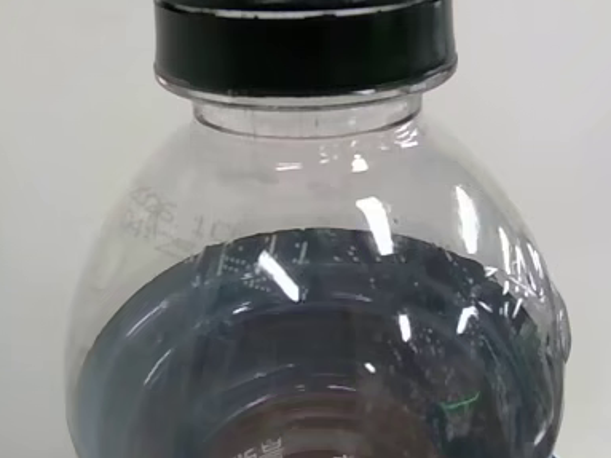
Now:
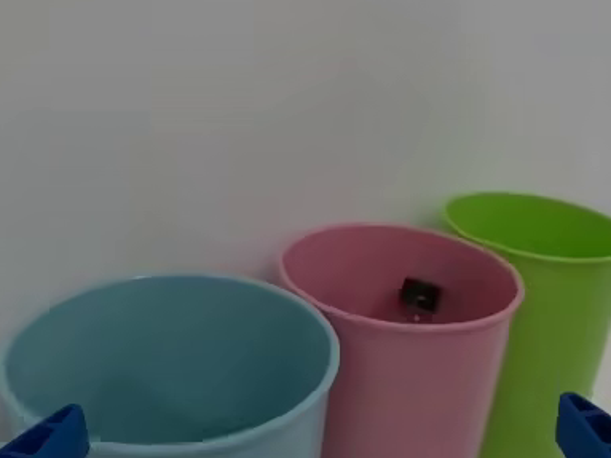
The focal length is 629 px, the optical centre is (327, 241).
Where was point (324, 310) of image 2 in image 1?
out of view
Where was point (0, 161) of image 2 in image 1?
out of view
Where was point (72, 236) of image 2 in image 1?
out of view
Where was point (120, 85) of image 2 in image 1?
out of view
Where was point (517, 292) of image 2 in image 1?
out of view
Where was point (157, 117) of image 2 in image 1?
out of view
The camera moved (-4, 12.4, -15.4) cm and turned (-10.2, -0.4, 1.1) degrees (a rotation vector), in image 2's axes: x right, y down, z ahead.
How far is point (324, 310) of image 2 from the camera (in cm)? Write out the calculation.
Match in image 1: out of view, so can't triangulate
Depth by eye ~ 36.1 cm
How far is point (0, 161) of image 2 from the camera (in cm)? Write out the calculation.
Match in image 1: out of view, so can't triangulate
Depth by eye ~ 33.2 cm
